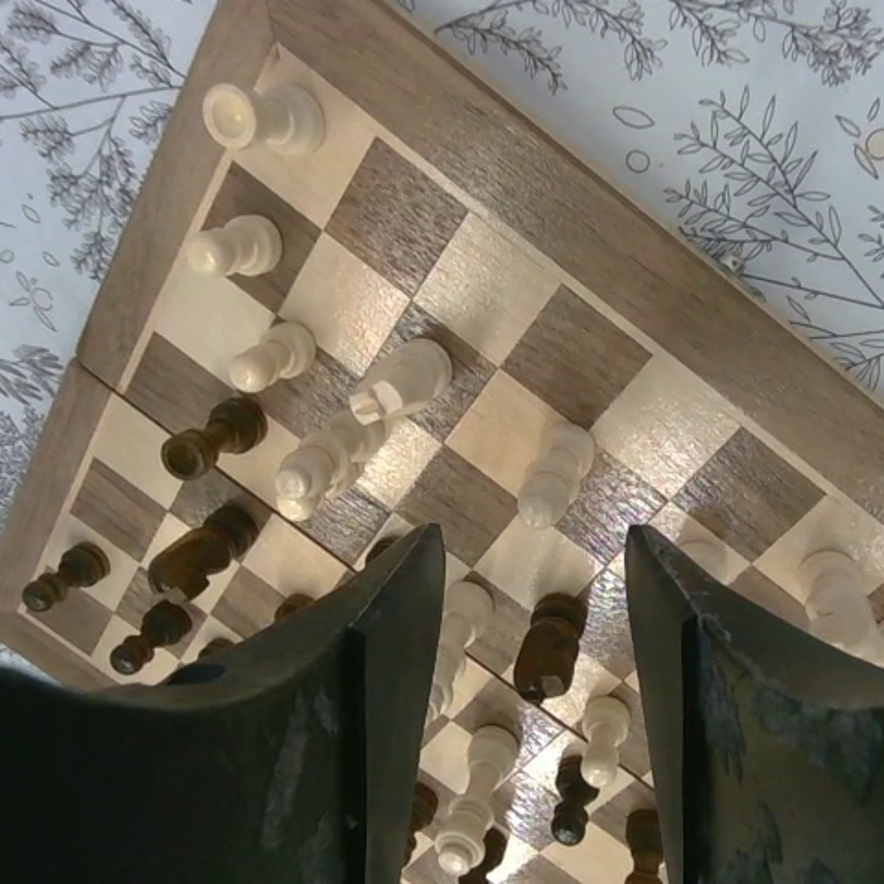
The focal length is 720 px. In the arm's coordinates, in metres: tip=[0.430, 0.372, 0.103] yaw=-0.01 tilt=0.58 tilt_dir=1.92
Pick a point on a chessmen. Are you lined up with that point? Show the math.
Chessmen: at (81, 566)
Going straight down, the gripper lands at: (566, 474)
Gap right in the image ≈ -0.177 m
Gap up in the image ≈ -0.054 m
Image right, in the arm's axes = (cos(yaw), sin(yaw)) = (cos(-0.01), sin(-0.01)) = (1.000, -0.010)
Image up, in the arm's axes = (-sin(yaw), cos(yaw)) = (0.010, 1.000)
Move = gap right · image right + gap up · image up = -0.177 · (1.000, -0.010) + (-0.054) · (0.010, 1.000) = (-0.178, -0.052) m
Goal = tip + move = (0.430, 0.372) + (-0.178, -0.052) = (0.252, 0.320) m
Distance to move = √((-0.178)² + (-0.052)²) = 0.185 m
Lined up (within 0.02 m)? 0.185 ≥ 0.02, so no
